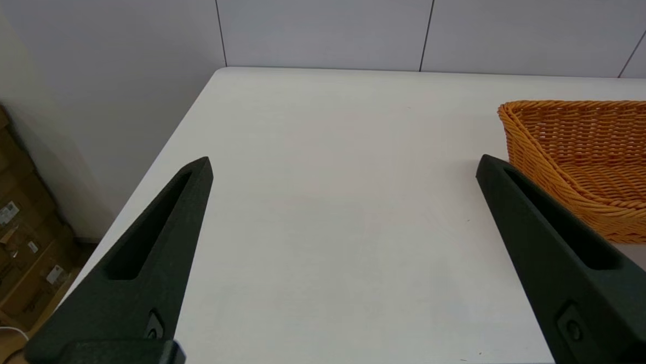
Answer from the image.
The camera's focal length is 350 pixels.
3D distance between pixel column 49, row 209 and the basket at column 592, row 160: 127.3 centimetres.
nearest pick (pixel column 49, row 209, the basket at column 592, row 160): The basket at column 592, row 160.
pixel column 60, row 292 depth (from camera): 107.5 centimetres.
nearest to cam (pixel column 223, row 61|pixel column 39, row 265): Pixel column 223, row 61.
